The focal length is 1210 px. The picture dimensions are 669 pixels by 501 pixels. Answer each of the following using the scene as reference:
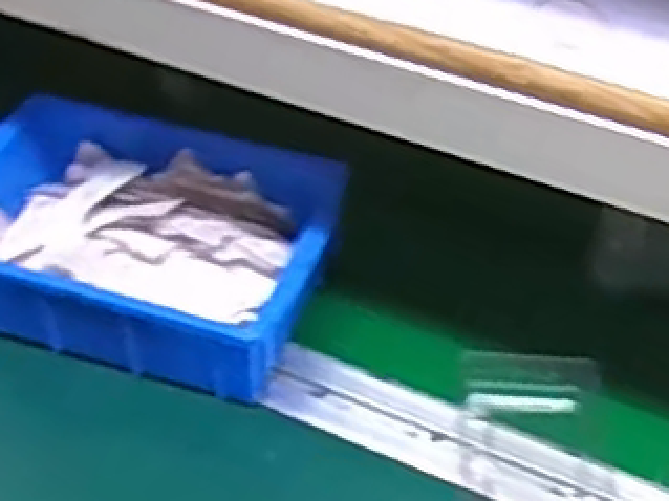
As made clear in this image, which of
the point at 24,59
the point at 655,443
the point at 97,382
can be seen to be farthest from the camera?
the point at 24,59

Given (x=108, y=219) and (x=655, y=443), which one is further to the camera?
(x=108, y=219)

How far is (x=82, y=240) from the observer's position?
25.70 inches

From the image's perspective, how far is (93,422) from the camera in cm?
65.0

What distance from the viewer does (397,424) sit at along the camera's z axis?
0.62 metres

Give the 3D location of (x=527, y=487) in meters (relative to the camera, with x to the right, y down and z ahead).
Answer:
(0.094, 0.115, 0.586)

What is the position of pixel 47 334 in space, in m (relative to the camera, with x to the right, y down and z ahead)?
(-0.151, 0.044, 0.635)

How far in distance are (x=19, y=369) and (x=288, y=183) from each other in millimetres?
183

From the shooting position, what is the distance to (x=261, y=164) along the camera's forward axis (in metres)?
0.68

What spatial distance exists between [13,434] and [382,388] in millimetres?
203

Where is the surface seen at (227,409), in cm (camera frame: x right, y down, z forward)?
(-5.5, 8.2, 62.2)

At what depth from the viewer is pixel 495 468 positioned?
593mm

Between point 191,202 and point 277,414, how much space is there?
0.13 m

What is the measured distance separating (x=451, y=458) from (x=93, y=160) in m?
0.27

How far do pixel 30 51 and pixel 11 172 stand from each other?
25.0 cm

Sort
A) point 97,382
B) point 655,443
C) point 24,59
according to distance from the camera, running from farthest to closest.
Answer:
point 24,59 > point 97,382 > point 655,443

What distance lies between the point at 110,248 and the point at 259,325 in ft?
0.36

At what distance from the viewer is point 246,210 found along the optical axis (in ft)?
2.21

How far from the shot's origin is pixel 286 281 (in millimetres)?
600

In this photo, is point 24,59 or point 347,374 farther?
point 24,59

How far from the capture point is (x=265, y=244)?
644 mm

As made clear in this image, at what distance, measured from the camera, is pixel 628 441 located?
600 millimetres
